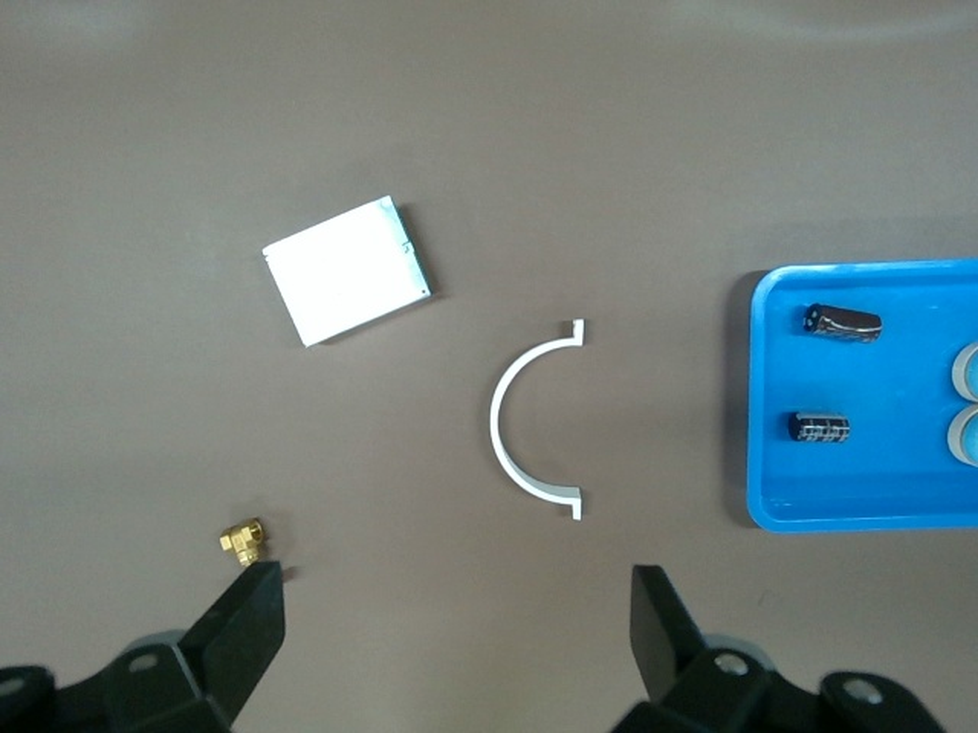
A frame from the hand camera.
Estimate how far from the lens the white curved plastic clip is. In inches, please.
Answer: approx. 23 inches
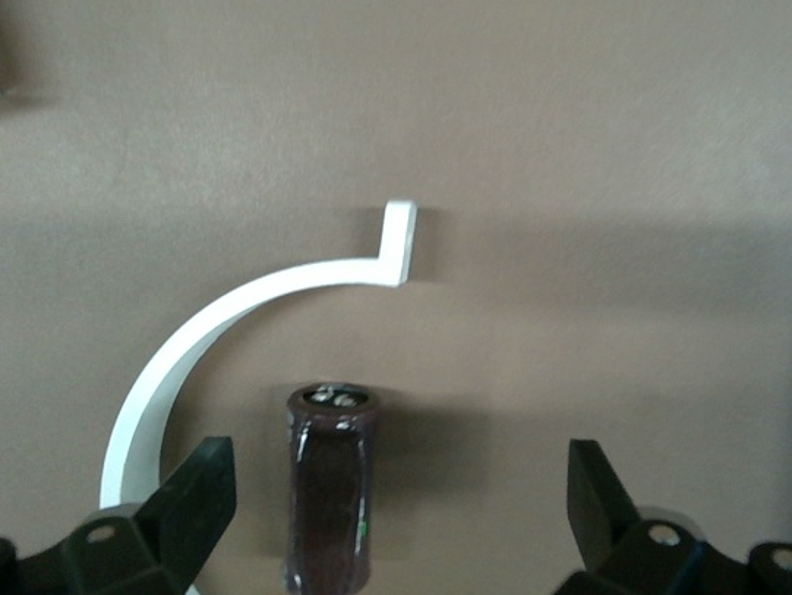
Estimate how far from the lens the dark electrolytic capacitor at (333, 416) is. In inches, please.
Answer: approx. 7 inches
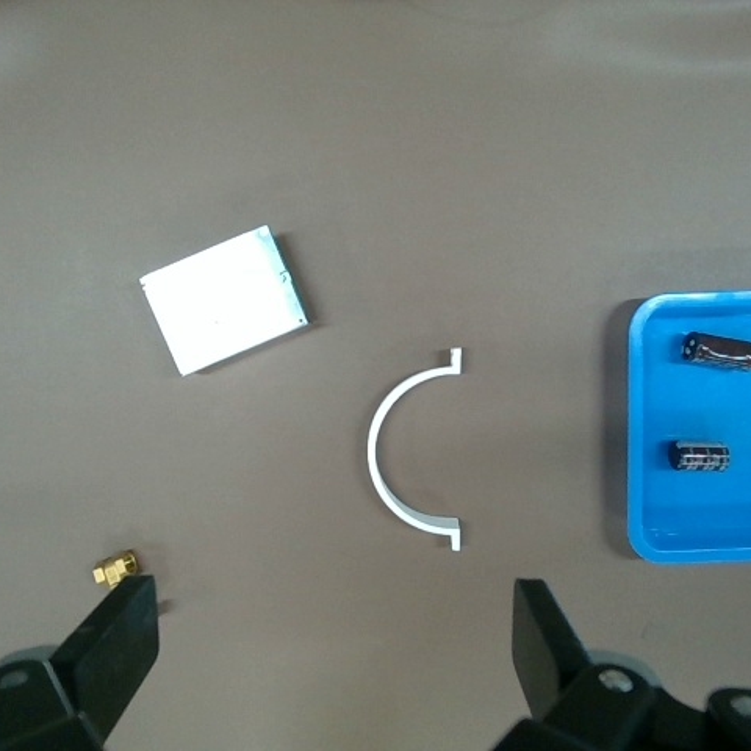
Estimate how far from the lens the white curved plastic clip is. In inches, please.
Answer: approx. 24 inches
